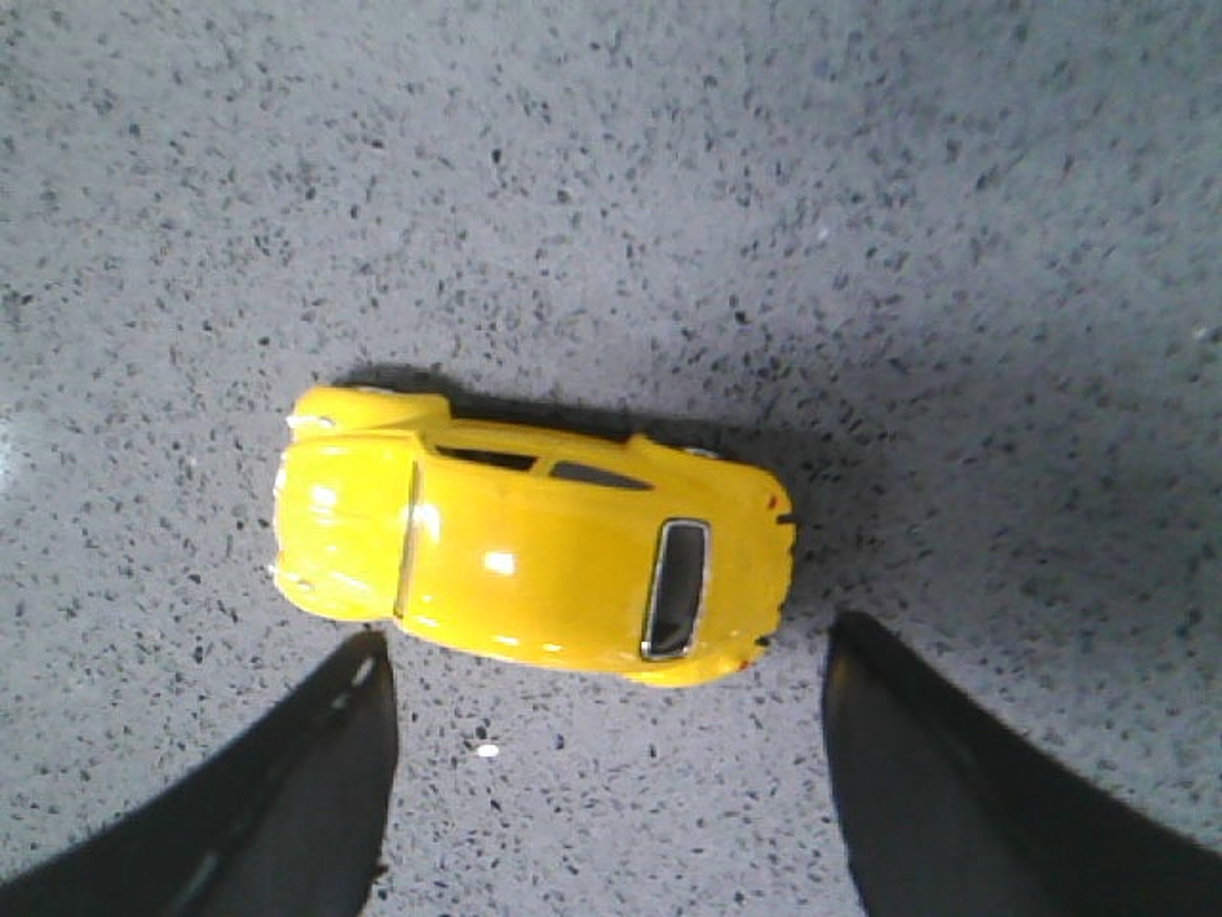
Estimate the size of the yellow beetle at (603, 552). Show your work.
True span ≈ 10.1 cm
Opposite edges: (276, 490), (786, 588)
Span in the image = √((786 − 276)² + (588 − 490)²) = 519 px
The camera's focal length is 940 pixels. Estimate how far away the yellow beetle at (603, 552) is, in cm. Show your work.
Distance = focal length × true span ÷ span in the image = 940 × 10.1 ÷ 519 = 18.3 cm
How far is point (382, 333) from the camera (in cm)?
20.4
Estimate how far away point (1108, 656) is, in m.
0.185
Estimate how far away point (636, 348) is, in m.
0.196
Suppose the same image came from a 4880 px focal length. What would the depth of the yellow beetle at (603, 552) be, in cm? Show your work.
Distance = focal length × true span ÷ span in the image = 4880 × 10.1 ÷ 519 = 95.0 cm
